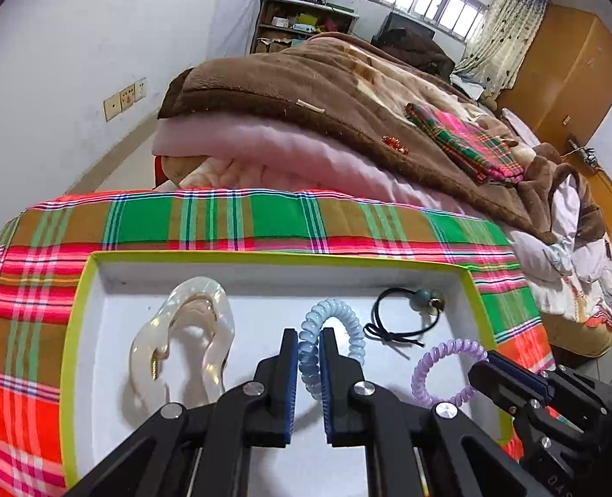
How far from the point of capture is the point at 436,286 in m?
0.203

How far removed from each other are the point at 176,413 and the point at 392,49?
7.411ft

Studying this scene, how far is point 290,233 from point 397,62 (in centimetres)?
161.4

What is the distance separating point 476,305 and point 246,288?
177mm

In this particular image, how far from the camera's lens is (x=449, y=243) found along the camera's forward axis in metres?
0.259

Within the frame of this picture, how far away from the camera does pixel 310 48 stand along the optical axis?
64.3cm

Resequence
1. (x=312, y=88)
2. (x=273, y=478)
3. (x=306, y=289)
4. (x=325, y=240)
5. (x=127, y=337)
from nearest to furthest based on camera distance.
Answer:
(x=273, y=478) < (x=127, y=337) < (x=306, y=289) < (x=325, y=240) < (x=312, y=88)

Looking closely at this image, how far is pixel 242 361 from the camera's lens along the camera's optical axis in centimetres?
14.4

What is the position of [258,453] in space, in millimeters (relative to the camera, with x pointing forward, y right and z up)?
(113, -26, -111)

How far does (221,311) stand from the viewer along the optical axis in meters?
0.120

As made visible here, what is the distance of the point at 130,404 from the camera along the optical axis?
10.9 centimetres

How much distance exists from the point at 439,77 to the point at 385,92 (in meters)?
1.654

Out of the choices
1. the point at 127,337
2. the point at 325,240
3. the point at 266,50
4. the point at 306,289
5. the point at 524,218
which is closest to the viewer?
the point at 127,337

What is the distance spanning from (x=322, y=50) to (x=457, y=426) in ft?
2.862

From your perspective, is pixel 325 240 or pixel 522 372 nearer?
pixel 522 372

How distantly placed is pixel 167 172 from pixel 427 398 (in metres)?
0.449

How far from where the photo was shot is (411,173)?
383 mm

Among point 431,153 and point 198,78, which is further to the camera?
point 431,153

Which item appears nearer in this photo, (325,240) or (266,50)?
(325,240)

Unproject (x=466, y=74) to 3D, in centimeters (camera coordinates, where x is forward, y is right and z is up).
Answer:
(168.3, 140.1, 157.5)

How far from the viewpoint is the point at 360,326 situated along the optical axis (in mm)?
136

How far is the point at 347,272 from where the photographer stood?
17.7cm

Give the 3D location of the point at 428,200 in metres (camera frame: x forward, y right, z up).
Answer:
(0.390, 0.193, 0.079)
